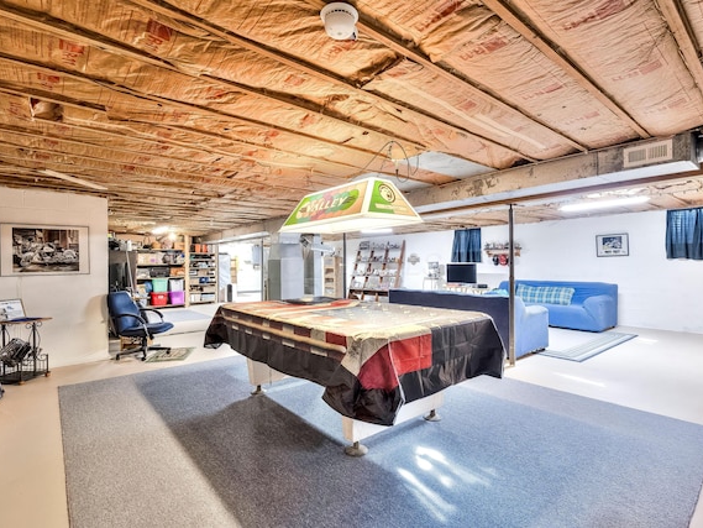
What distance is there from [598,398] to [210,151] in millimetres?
4311

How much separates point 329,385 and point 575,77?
2.27 meters

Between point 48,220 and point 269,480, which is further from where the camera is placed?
point 48,220

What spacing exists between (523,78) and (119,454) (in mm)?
3541

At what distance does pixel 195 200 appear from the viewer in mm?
5871

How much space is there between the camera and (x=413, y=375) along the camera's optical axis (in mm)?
2203

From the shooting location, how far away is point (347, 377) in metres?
2.10

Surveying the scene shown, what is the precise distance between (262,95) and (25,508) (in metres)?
2.68

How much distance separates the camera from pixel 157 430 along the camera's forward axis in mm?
2962

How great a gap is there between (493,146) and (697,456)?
8.82 feet

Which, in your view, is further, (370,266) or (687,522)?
(370,266)

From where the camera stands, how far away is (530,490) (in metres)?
2.10

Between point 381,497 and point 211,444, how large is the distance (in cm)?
135

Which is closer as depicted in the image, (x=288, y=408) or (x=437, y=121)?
(x=437, y=121)

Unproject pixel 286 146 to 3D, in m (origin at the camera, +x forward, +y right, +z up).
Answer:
(3.31, -0.58, 1.04)

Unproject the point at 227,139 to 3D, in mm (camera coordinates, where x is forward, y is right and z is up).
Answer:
(3126, -1028, 1042)

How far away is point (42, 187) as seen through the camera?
4.80 meters

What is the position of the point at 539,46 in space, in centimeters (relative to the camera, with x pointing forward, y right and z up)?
(176, 91, 105)

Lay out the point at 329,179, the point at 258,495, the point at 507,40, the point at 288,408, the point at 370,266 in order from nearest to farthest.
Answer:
the point at 507,40, the point at 258,495, the point at 288,408, the point at 329,179, the point at 370,266

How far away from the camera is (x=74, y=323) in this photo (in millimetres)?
5140

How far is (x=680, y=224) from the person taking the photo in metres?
6.53

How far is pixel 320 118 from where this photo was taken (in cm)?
269

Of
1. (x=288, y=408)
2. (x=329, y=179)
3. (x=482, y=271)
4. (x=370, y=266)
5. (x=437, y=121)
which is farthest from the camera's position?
(x=370, y=266)
